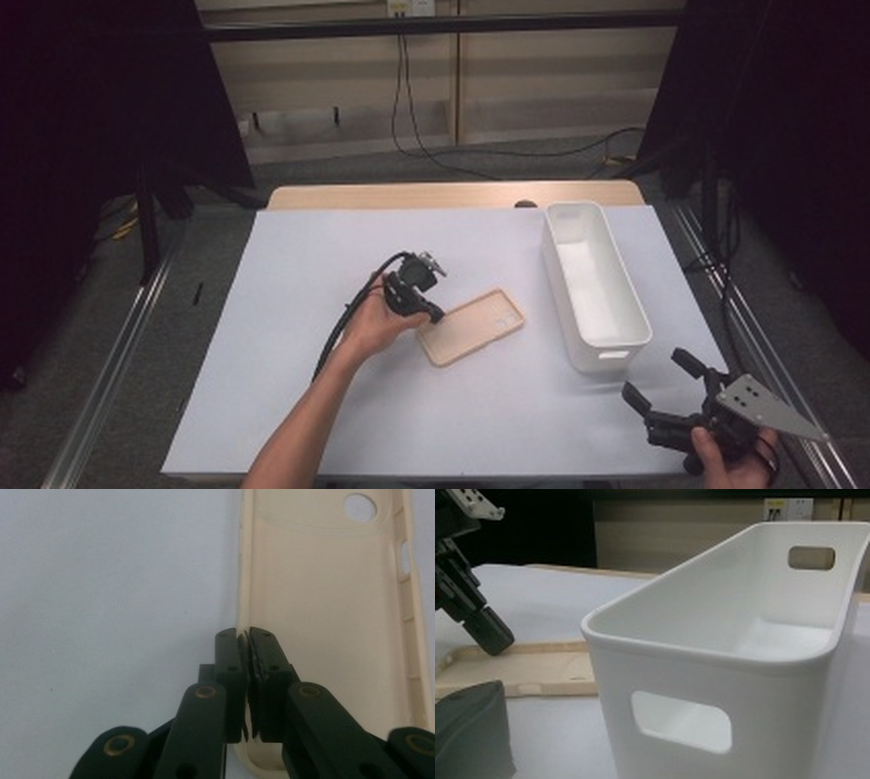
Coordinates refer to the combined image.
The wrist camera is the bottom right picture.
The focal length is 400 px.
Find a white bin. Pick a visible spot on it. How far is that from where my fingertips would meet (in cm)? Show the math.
Where the fingertips would meet: pixel (693, 691), depth: about 11.2 cm
White bin: pixel (733, 677), depth: about 13.0 cm
Forward = object depth - fingertip depth = 13.0 - 11.2 = 1.8 cm
Right of the fingertips: about 1.4 cm
Down from the fingertips: about -0.4 cm
Total distance = sqrt(forward^2 + right^2 + down^2) = sqrt(1.8^2 + 1.4^2 + (-0.4)^2) = 2.3 cm
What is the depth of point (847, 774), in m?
0.215
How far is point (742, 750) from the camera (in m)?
0.145
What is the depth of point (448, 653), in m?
0.363
